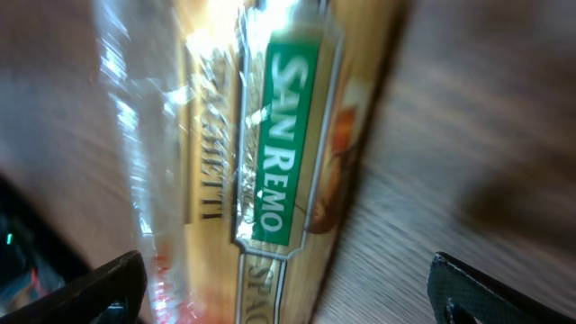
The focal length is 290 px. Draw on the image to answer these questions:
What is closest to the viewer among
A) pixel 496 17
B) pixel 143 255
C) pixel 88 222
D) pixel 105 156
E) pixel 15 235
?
pixel 496 17

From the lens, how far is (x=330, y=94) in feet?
0.313

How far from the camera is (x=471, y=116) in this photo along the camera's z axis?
0.305 feet

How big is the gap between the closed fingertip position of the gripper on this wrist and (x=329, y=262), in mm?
56

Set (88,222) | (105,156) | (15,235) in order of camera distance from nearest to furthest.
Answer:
(105,156), (88,222), (15,235)

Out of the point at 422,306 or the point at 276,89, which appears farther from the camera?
the point at 422,306

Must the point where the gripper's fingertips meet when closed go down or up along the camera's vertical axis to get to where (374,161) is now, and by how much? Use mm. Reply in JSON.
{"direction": "up", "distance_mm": 35}

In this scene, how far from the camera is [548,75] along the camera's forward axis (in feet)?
0.263

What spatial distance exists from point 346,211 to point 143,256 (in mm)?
207

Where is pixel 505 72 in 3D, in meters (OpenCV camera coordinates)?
(0.065, -0.026, 0.085)

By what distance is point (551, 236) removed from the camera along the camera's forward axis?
92 millimetres

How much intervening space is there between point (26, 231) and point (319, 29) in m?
0.444

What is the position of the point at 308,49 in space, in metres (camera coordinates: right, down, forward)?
(0.007, -0.034, 0.090)

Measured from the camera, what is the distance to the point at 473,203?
0.101 metres

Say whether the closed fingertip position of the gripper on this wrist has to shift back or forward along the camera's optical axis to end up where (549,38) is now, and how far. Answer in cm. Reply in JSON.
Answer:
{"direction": "back", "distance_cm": 1.7}

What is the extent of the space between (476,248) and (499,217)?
15 millimetres

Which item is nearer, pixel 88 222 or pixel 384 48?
pixel 384 48

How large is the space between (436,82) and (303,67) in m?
0.044

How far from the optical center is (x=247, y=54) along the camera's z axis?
0.319 ft

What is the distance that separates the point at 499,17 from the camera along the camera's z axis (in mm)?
82

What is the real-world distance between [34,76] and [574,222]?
14.39 inches

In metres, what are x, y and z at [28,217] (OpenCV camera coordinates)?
(-0.335, 0.074, 0.377)

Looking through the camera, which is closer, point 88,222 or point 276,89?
point 276,89

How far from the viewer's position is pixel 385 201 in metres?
0.118

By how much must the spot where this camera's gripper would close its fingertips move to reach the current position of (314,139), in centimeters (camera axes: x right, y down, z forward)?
(1.0, -4.2, 0.7)

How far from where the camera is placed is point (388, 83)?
10.3 centimetres

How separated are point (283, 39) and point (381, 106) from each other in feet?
0.141
